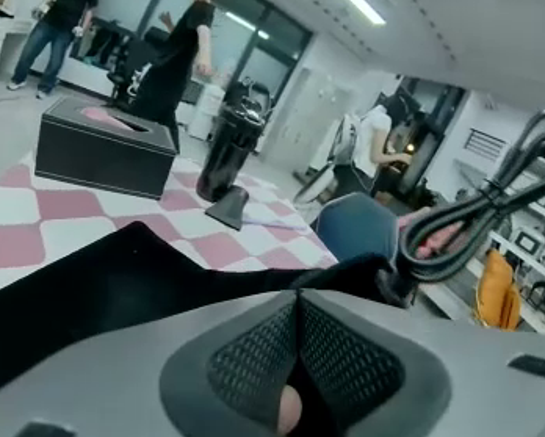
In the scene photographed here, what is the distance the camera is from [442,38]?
2.04 meters

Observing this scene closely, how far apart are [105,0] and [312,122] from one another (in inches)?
154.77

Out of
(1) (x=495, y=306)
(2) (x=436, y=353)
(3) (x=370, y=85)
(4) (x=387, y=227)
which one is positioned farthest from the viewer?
(3) (x=370, y=85)

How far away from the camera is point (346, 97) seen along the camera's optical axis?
3834mm

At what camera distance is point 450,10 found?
1.50 m

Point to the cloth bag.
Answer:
[111, 285]

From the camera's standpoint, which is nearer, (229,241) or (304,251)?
(229,241)

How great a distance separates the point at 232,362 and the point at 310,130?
4230 millimetres

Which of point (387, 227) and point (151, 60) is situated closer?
point (387, 227)

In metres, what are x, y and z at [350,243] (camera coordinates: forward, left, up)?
(1.224, -0.405, -0.140)

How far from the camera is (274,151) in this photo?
13.026 ft

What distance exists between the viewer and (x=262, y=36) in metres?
3.31

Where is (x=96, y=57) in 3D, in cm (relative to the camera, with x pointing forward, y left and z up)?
(265.0, 274.7, 227.1)

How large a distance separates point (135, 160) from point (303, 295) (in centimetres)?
34.4

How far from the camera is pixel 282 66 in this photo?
3693mm

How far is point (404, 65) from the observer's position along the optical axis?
320.5cm

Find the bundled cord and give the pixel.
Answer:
(497,205)

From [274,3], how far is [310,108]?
1.97 meters

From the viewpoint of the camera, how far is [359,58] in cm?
378.9
